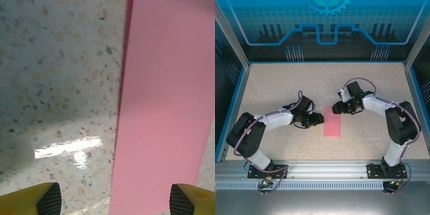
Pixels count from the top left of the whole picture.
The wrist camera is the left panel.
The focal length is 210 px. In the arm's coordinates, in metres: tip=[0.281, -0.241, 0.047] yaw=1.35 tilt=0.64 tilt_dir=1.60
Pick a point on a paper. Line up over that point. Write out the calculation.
Paper: pixel (176, 95)
Going straight down, the gripper lands at: (79, 159)
Offset right in the picture ≈ 0.080 m
Offset up in the picture ≈ 0.027 m
Picture right, in the arm's axes = (cos(yaw), sin(yaw)) = (cos(1.35), sin(1.35)) = (0.219, 0.976)
Picture up, in the arm's axes = (-sin(yaw), cos(yaw)) = (-0.976, 0.219)
Move = offset right × picture right + offset up × picture up = 0.080 × (0.219, 0.976) + 0.027 × (-0.976, 0.219) = (-0.009, 0.084) m
Target = tip + move = (0.281, -0.241) + (-0.009, 0.084) = (0.272, -0.157) m
Length of the move = √((-0.009)² + 0.084²) = 0.084 m
Lined up before moving (within 0.02 m)? 0.084 ≥ 0.02, so no
